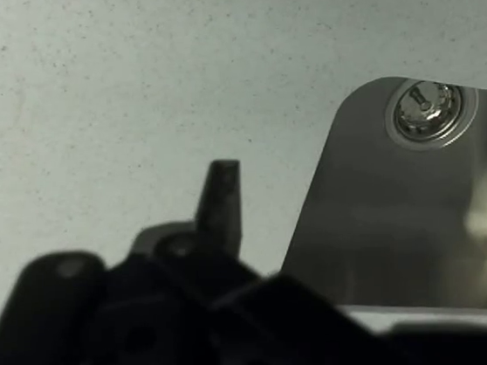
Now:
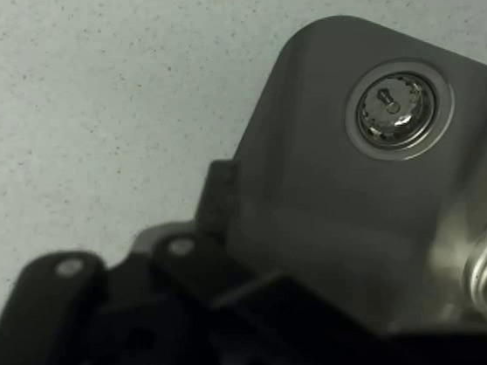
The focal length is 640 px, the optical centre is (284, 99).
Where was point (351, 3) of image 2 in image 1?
[389, 67]
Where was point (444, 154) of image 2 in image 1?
[474, 137]
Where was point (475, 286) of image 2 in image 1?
out of view
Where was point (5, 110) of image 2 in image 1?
[127, 191]
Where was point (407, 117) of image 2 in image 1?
[438, 111]
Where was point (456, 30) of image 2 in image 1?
[478, 72]
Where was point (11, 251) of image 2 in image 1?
hidden
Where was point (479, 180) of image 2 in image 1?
out of view
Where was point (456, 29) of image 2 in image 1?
[477, 71]
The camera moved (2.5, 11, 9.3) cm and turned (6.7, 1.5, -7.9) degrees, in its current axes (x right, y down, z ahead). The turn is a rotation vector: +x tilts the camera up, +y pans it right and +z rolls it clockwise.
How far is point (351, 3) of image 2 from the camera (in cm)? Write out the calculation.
In image 1: (389, 67)
Lens distortion: small
Corrected for the turn = (389, 67) rotated by (-6.7, -1.5, 7.9) degrees = (370, 155)
Parallax in y = 155 - 3 = 152 px
Pixels from centre = 155 - 99 = 56 px
Depth = (focal length × move down - pixels from centre × move ahead) / parallax = (640 × 11 - 56 × 9.3) / 152 = (7040 - 520.8) / 152 = 6519.2 / 152 = 42.9 cm
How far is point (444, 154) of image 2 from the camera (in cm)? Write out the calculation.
In image 1: (474, 137)
Lens distortion: small
Corrected for the turn = (474, 137) rotated by (-6.7, -1.5, 7.9) degrees = (447, 237)
Parallax in y = 237 - 154 = 83 px
Pixels from centre = 237 - 99 = 138 px
Depth = (focal length × move down - pixels from centre × move ahead) / parallax = (640 × 11 - 138 × 9.3) / 83 = (7040 - 1283.4) / 83 = 5756.6 / 83 = 69.4 cm
